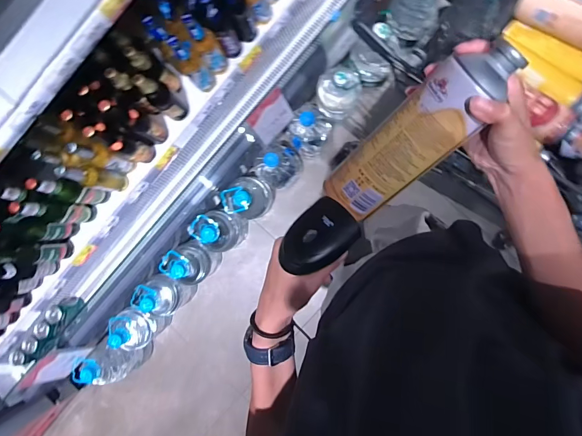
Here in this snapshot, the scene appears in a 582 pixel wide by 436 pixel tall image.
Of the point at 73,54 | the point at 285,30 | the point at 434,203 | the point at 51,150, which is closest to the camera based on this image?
the point at 73,54

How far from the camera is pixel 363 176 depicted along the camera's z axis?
0.429 m

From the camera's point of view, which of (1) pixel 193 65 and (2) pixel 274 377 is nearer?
(2) pixel 274 377

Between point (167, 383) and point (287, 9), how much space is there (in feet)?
5.326

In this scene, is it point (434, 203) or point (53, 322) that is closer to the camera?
point (53, 322)

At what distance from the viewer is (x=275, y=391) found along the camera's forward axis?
448 millimetres

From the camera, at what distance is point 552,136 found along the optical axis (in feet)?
2.534

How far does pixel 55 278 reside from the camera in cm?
123.9

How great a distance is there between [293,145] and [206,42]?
543 millimetres

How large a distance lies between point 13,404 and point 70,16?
50.54 inches

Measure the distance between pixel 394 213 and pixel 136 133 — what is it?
784 mm

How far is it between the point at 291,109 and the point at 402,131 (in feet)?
3.104

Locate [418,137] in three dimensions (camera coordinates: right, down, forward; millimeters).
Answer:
(136, -86, 381)

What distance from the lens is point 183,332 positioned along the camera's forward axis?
162.4 cm

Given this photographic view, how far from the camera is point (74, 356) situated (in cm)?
135.5

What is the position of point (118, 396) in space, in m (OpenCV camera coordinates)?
(-0.799, 0.826, 1.646)

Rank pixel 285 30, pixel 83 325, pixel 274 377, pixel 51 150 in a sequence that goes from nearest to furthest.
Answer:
1. pixel 274 377
2. pixel 51 150
3. pixel 285 30
4. pixel 83 325

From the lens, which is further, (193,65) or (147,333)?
(147,333)

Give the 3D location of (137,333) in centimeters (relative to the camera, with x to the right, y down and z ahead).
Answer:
(-59.9, 45.0, 138.5)

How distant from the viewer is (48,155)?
101.0cm

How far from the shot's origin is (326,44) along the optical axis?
1193 millimetres

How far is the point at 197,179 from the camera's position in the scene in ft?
4.205

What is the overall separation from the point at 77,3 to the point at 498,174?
38.73 inches
